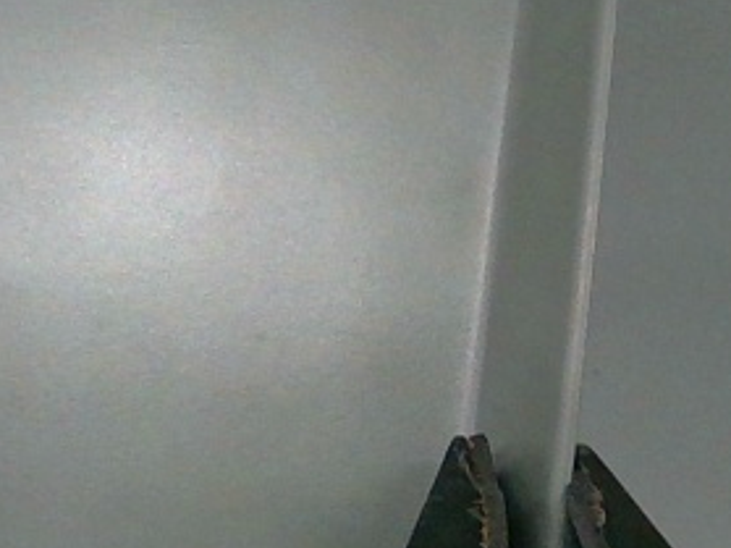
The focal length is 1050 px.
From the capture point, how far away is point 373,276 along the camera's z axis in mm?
112

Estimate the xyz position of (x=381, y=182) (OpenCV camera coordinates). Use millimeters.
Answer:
(2, -10, 115)

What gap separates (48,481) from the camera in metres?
0.108

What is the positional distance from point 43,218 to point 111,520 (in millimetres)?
33

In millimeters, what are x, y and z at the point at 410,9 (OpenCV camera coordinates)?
(5, -30, 120)

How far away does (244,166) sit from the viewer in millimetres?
115

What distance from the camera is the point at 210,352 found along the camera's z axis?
0.361 ft

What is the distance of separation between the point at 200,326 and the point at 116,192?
0.058 feet

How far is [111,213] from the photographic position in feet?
0.375

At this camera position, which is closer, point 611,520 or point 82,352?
point 611,520

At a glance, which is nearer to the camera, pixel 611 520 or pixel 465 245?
pixel 611 520

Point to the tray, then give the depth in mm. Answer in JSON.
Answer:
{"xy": [79, 171], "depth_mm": 116}

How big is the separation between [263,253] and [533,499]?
0.040 meters

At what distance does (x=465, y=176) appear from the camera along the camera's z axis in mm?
114

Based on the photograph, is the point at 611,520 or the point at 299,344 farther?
the point at 299,344

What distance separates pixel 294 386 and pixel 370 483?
0.012 meters

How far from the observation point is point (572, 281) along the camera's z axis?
0.101 m

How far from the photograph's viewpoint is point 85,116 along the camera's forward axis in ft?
0.385
